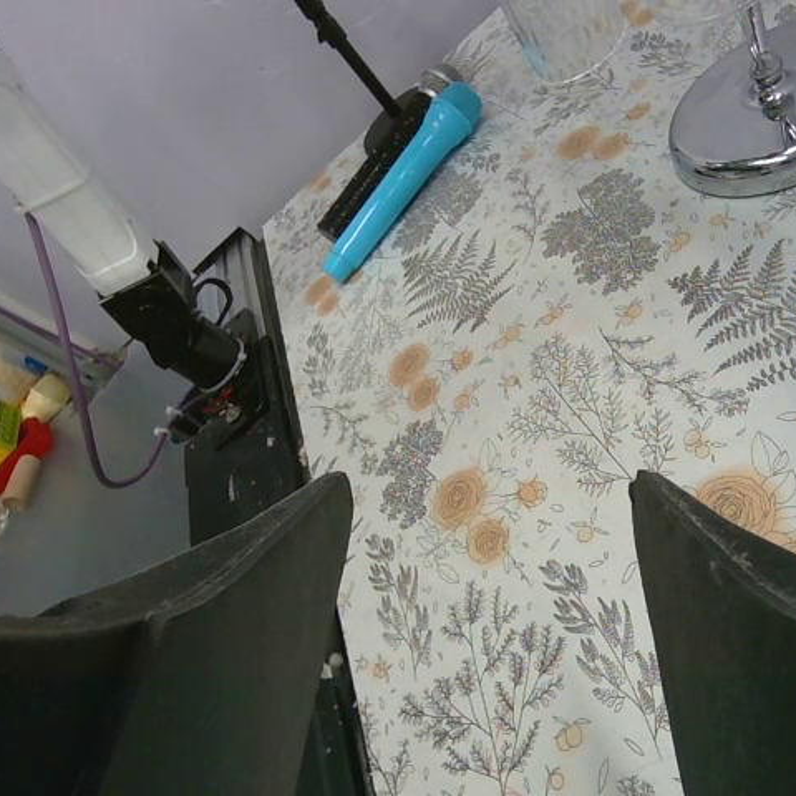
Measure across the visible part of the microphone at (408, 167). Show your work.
Physical size ≈ 23.0 cm
Edges: (325, 269), (472, 91)
Size in the image = √((472 − 325)² + (269 − 91)²) = 231 px
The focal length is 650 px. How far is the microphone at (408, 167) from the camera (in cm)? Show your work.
Distance = focal length × physical size / size in the image = 650 × 23.0 / 231 = 64.7 cm
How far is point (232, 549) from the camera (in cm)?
9.7
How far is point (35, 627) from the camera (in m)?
0.056
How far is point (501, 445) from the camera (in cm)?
41.9
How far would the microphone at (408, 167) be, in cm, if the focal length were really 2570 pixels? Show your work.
Distance = focal length × physical size / size in the image = 2570 × 23.0 / 231 = 255.9 cm
